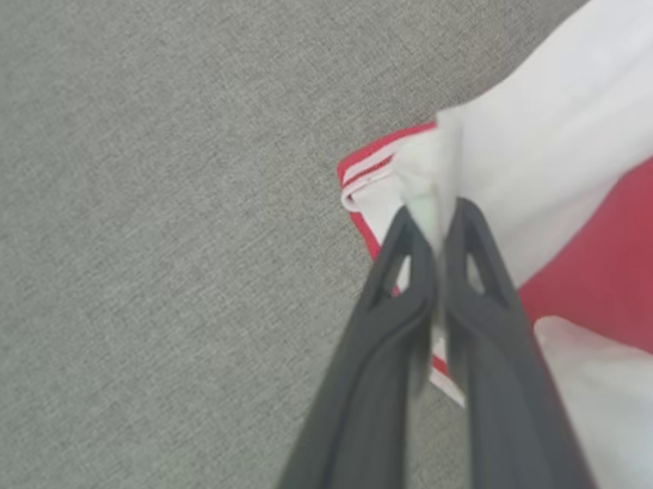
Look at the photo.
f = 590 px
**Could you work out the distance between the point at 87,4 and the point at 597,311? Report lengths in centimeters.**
Approximately 28.0 cm

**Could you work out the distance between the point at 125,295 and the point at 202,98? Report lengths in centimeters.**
Approximately 8.7 cm

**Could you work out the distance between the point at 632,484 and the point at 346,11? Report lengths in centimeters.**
Approximately 21.0 cm

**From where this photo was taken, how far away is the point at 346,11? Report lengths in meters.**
Approximately 0.248 m

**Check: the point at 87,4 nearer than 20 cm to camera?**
Nope

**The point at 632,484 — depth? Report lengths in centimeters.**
Approximately 17.1 cm

